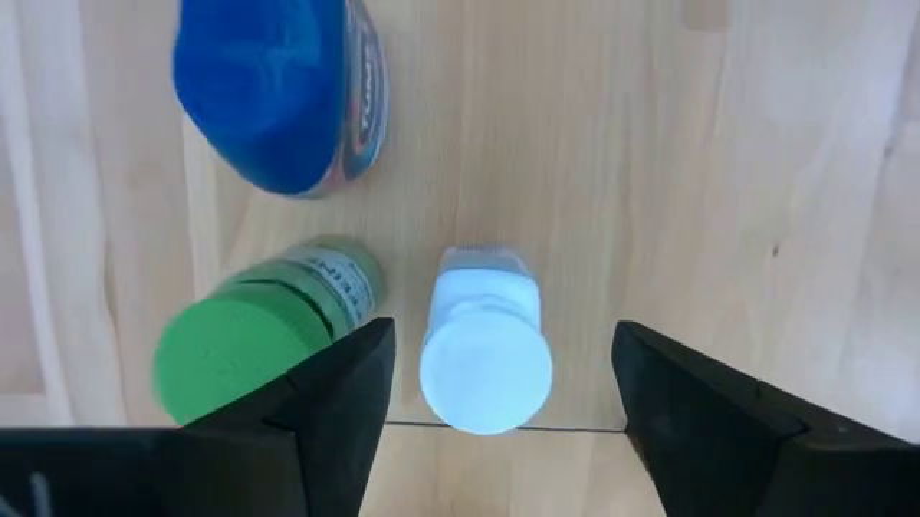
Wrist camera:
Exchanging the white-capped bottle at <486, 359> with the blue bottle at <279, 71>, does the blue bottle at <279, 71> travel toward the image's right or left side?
right
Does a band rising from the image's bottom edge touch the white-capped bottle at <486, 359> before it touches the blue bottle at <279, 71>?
yes
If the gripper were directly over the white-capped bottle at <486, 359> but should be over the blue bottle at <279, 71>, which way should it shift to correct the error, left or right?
left
